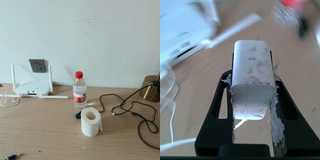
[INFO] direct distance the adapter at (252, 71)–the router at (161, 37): 13.7 inches
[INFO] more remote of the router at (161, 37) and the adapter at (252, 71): The router
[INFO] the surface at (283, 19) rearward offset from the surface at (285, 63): 2.2 inches
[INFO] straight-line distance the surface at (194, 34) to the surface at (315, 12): 14.9 inches
